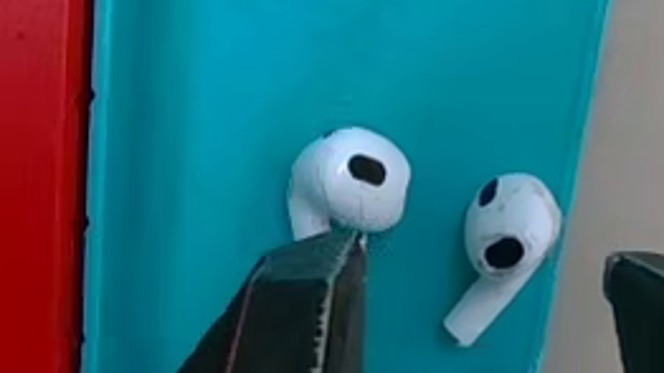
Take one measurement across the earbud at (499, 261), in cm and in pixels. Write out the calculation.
True size ≈ 1.1 cm
Opposite edges: (465, 236), (526, 281)
Apparent size = √((526 − 465)² + (281 − 236)²) = 76 px
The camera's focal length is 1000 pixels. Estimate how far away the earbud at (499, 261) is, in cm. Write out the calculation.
Distance = focal length × true size ÷ apparent size = 1000 × 1.1 ÷ 76 = 14.5 cm
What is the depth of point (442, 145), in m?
0.143
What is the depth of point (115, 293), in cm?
13.3
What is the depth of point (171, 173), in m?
0.138
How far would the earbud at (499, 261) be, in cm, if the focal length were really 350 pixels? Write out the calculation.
Distance = focal length × true size ÷ apparent size = 350 × 1.1 ÷ 76 = 5.1 cm
